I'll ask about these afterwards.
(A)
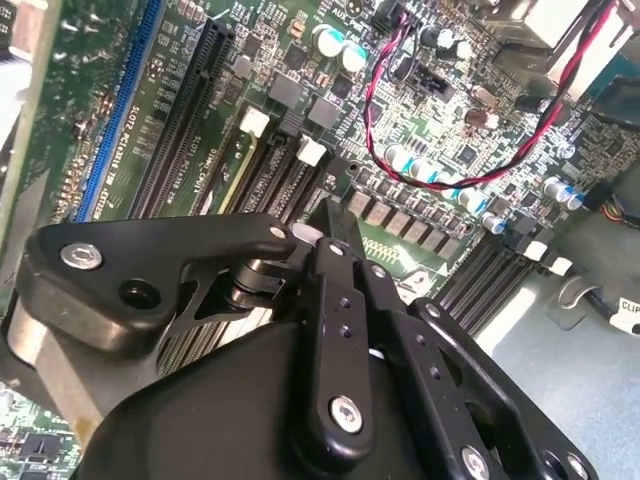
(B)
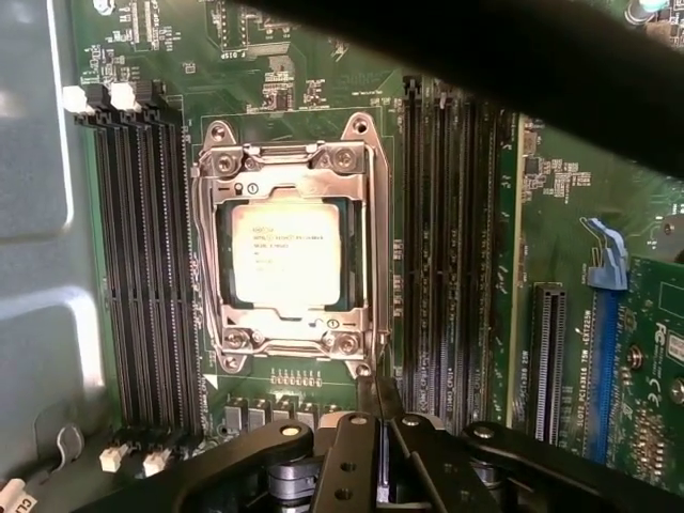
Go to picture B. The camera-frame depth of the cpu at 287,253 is 0.159 m.
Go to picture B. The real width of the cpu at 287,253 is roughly 0.042 m.
